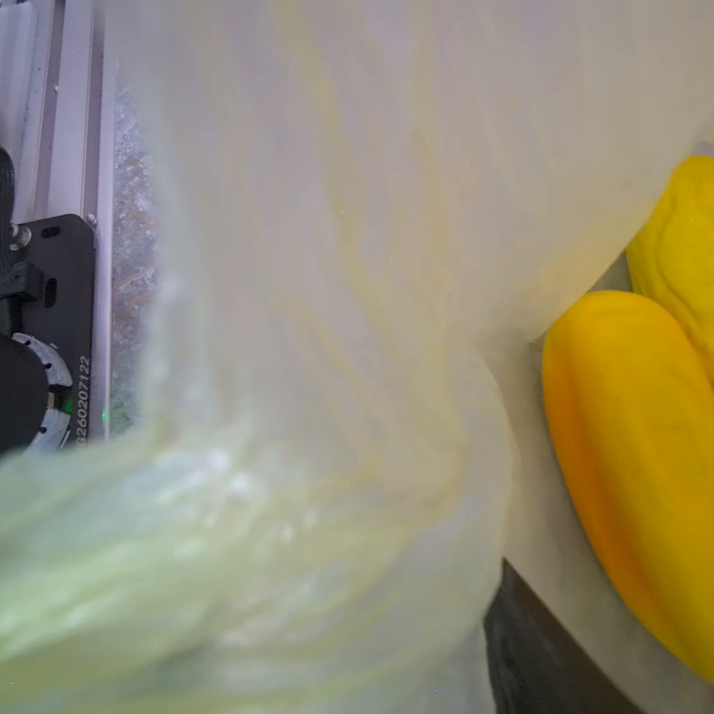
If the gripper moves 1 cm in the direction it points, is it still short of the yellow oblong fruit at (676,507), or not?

Yes.

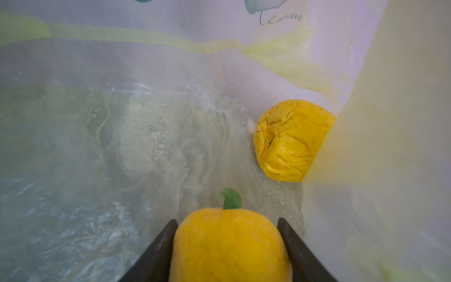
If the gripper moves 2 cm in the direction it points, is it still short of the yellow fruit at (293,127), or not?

Yes.

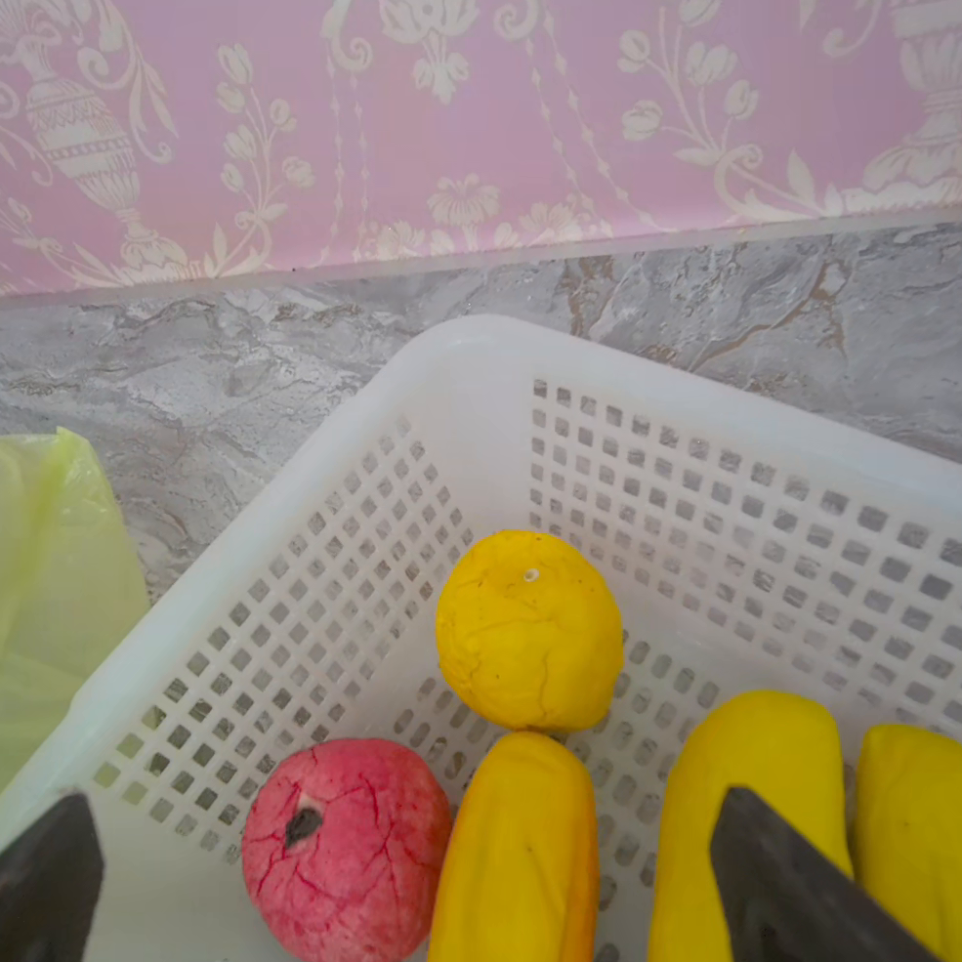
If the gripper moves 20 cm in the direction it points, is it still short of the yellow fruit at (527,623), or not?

No.

